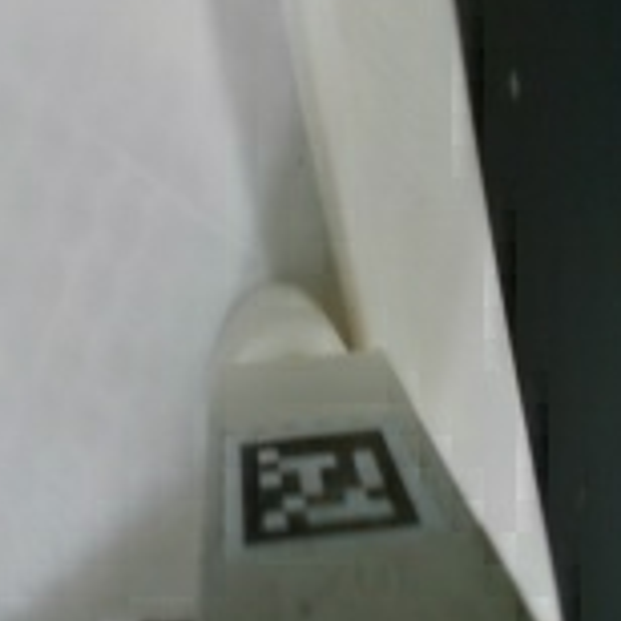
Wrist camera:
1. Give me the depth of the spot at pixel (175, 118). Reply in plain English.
I'd say 0.138 m.
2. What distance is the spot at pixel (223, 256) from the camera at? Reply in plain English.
About 0.143 m.
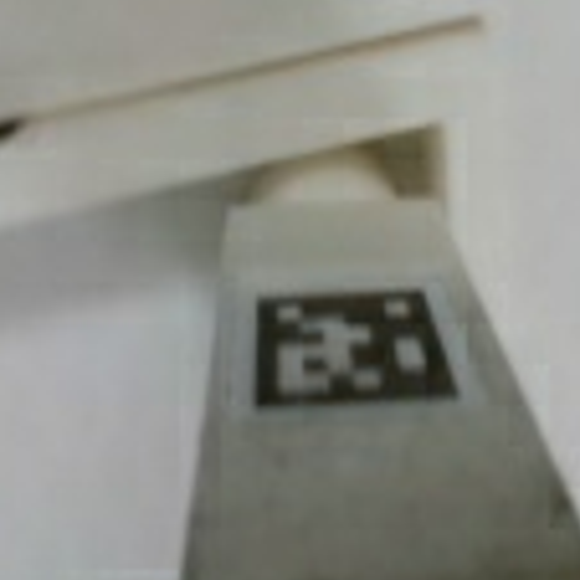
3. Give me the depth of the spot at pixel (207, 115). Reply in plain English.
I'd say 0.118 m.
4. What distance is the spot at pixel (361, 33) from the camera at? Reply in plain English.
About 0.116 m.
